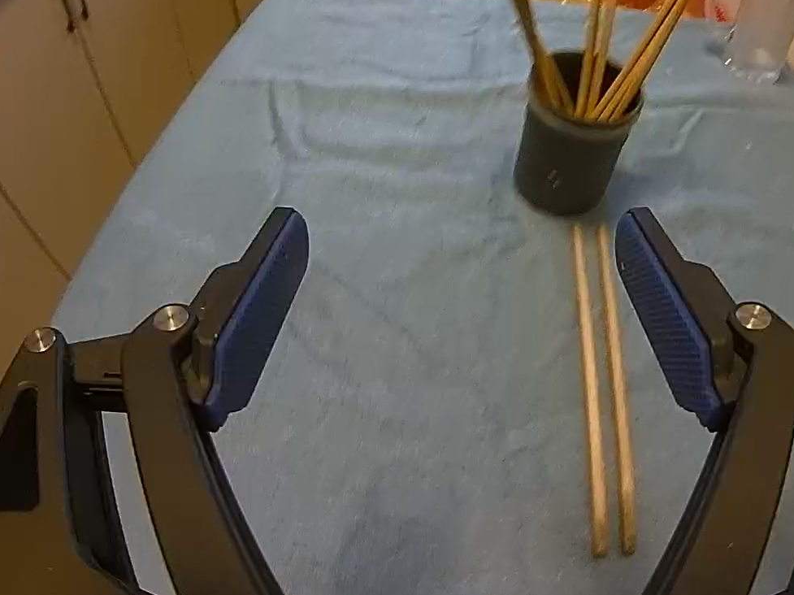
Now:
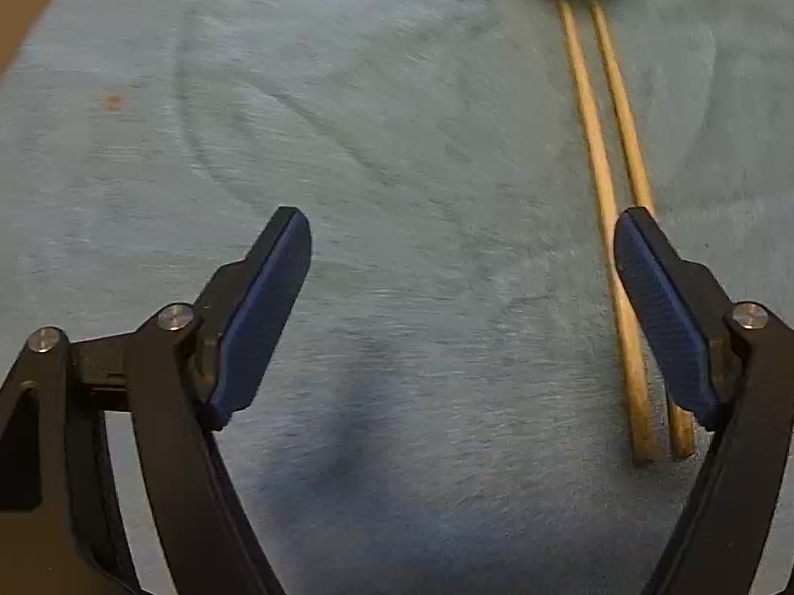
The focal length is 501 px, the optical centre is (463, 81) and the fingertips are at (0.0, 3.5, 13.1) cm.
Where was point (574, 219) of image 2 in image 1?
[567, 395]
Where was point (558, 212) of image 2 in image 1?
[555, 390]
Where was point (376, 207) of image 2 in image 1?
[425, 382]
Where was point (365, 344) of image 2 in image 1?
[410, 474]
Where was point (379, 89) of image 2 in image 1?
[429, 293]
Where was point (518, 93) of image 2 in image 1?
[533, 302]
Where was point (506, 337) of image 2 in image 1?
[511, 473]
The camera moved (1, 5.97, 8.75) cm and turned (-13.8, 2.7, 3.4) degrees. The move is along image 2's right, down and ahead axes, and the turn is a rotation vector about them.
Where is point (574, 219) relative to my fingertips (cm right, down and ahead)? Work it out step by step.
Match in image 1: (567, 395)
Lens distortion: too large to triangulate
Depth by eye: about 20.2 cm
Right of the camera: about 4.7 cm
Down from the camera: about 5.8 cm
From the fingertips = (right, down, depth) - fingertips = (4.7, 5.8, 20.2) - (0.0, 3.5, 13.1) = (4.7, 2.3, 7.1) cm
Between the fingers? no
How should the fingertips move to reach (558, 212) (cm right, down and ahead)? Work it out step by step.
Match in image 1: (555, 390)
Lens distortion: too large to triangulate
Depth by eye: about 20.4 cm
Right of the camera: about 4.0 cm
Down from the camera: about 5.5 cm
From the fingertips = (right, down, depth) - fingertips = (4.0, 5.5, 20.4) - (0.0, 3.5, 13.1) = (4.0, 2.0, 7.3) cm
Between the fingers? no
